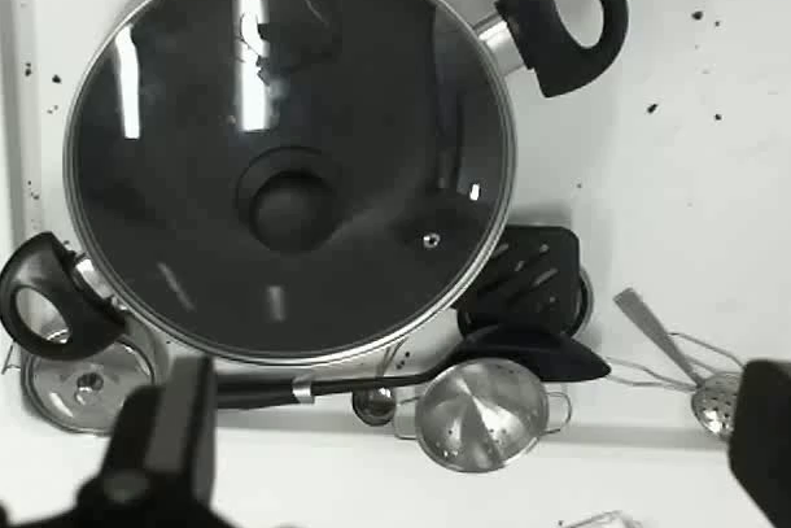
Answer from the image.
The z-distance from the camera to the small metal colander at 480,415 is 68 cm.
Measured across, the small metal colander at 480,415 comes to 10 cm.
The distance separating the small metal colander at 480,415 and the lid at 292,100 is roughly 29 cm.
